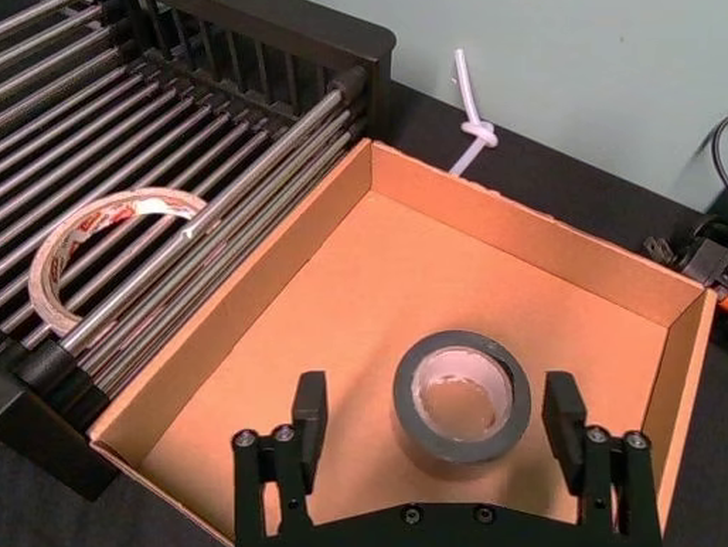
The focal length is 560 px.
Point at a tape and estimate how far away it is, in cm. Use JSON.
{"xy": [462, 390], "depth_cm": 26.5}
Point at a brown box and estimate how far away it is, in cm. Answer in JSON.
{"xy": [400, 252], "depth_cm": 31.7}
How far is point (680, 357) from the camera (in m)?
0.26
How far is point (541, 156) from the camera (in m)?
0.38
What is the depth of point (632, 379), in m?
0.27
